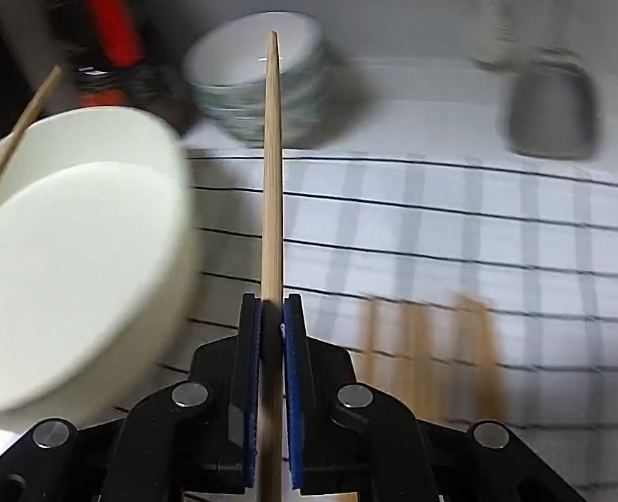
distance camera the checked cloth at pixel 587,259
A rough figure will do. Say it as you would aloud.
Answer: Twenty-nine centimetres.
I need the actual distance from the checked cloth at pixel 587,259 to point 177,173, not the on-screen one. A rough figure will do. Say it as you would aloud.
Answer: Thirty centimetres.
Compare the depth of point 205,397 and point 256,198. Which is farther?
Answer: Point 256,198.
